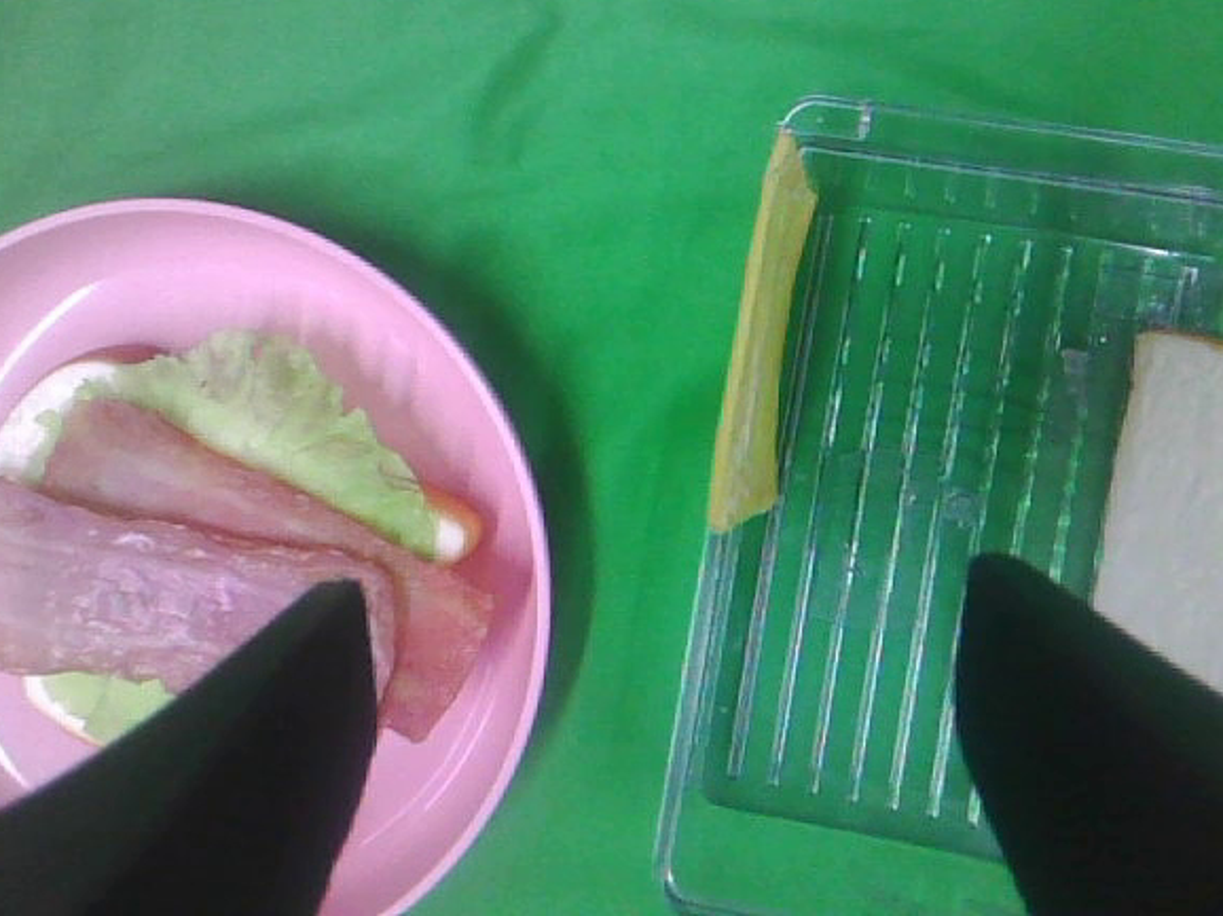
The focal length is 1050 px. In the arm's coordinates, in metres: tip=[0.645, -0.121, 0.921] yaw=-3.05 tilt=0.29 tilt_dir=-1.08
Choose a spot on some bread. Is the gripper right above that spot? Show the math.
Bread: pixel (1213, 525)
Spot straight below the gripper: (706, 420)
Gap right in the image ~ 0.114 m
Gap up in the image ~ -0.014 m
Image right, in the arm's axes = (cos(yaw), sin(yaw)) = (cos(-3.05), sin(-3.05)) = (-0.996, -0.091)
Image up, in the arm's axes = (-sin(yaw), cos(yaw)) = (0.091, -0.996)
Move = gap right * image right + gap up * image up = 0.114 * (-0.996, -0.091) + (-0.014) * (0.091, -0.996) = (-0.115, 0.004) m
New position = tip + move = (0.645, -0.121) + (-0.115, 0.004) = (0.530, -0.117) m
Distance to move = sqrt((-0.115)**2 + 0.004**2) = 0.115 m
Lined up (within 0.02 m)? 0.115 >= 0.02, so no
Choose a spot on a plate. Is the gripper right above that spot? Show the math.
Plate: pixel (89, 280)
Spot straight below the gripper: (706, 420)
Gap right in the image ~ -0.176 m
Gap up in the image ~ 0.038 m
Image right, in the arm's axes = (cos(yaw), sin(yaw)) = (cos(-3.05), sin(-3.05)) = (-0.996, -0.091)
Image up, in the arm's axes = (-sin(yaw), cos(yaw)) = (0.091, -0.996)
Move = gap right * image right + gap up * image up = -0.176 * (-0.996, -0.091) + 0.038 * (0.091, -0.996) = (0.179, -0.022) m
New position = tip + move = (0.645, -0.121) + (0.179, -0.022) = (0.824, -0.143) m
Distance to move = sqrt(0.179**2 + (-0.022)**2) = 0.180 m
Lined up (within 0.02 m)? 0.180 >= 0.02, so no
